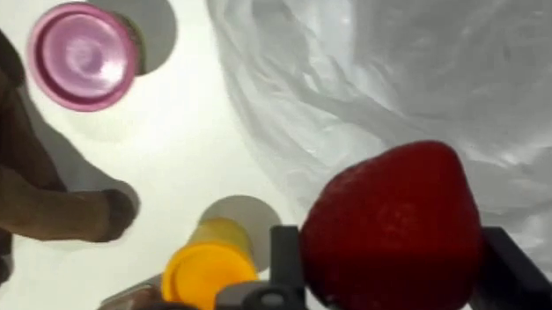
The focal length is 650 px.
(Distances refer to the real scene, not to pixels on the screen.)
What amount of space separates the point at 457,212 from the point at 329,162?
0.165 meters

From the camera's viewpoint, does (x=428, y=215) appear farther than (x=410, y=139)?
No

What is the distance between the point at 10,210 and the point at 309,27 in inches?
6.83

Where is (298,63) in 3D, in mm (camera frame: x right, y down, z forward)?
(11, -43, 310)

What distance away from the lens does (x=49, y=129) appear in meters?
0.367

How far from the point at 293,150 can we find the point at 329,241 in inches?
6.67

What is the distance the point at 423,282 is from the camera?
14.8cm

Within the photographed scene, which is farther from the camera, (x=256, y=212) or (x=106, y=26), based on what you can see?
(x=256, y=212)

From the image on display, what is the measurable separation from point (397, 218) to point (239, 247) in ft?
0.648

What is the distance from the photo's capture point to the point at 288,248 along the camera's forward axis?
15.0cm

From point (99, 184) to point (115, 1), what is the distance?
0.104 m

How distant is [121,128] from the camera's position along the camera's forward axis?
366 millimetres

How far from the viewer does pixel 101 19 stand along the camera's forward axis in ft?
0.973

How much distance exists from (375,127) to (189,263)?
0.116 m

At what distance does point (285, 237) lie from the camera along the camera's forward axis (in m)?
0.156

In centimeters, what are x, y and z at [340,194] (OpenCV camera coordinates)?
(1.6, 1.0, 16.0)

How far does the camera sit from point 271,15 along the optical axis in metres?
0.314

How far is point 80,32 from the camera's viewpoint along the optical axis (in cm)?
30.1

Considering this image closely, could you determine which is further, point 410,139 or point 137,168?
point 137,168

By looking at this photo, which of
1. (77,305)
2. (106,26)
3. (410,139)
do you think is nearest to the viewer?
(106,26)

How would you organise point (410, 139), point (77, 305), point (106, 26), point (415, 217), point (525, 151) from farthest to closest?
point (77, 305) > point (525, 151) > point (410, 139) > point (106, 26) > point (415, 217)

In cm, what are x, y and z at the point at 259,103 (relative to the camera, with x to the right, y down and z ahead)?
(-0.8, -2.5, 31.8)

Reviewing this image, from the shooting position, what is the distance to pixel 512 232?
381 mm
